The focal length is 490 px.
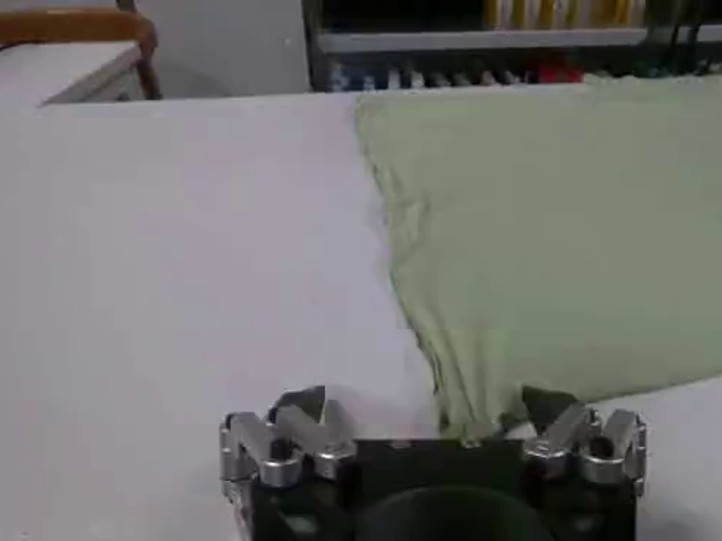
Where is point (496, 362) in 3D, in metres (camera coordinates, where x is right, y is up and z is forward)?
(0.070, -0.047, 0.246)

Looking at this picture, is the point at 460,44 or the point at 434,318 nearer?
the point at 434,318

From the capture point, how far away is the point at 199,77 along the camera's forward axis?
6.106ft

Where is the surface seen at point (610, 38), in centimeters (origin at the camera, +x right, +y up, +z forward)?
(67.8, 62.8, 126.6)

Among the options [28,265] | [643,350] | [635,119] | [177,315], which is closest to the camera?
[643,350]

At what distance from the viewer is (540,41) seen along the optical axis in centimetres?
126.1

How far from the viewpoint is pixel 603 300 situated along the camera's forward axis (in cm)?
28.2

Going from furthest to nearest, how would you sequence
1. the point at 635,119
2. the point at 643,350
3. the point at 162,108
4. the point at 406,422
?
the point at 162,108
the point at 635,119
the point at 643,350
the point at 406,422

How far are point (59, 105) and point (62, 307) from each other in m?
0.442

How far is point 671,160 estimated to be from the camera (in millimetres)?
439

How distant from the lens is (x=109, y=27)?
4.826ft

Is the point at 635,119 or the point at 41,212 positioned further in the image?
the point at 635,119

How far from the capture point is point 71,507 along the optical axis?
7.85 inches

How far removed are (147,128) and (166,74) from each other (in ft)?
4.934

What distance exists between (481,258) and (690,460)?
0.166 metres

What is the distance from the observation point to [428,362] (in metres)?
0.251

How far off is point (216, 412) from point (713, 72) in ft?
5.718

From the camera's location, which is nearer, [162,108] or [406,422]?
[406,422]

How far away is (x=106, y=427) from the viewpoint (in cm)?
23.1

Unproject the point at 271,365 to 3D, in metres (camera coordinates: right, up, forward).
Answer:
(-0.046, -0.049, 0.256)

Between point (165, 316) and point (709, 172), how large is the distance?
464 millimetres

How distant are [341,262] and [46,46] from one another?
901mm

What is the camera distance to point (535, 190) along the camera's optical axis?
0.399 meters
